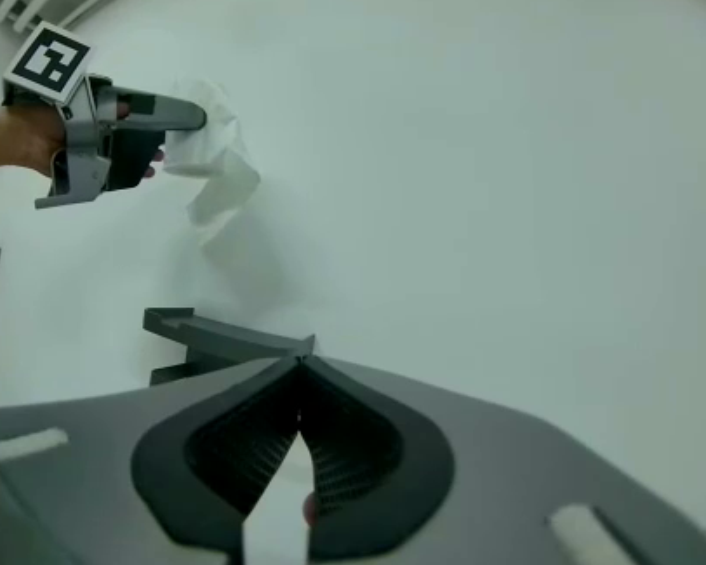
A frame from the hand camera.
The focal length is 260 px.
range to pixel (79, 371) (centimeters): 36.9
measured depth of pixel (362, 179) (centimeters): 32.1
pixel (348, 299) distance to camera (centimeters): 32.5
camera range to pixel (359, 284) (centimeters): 32.4
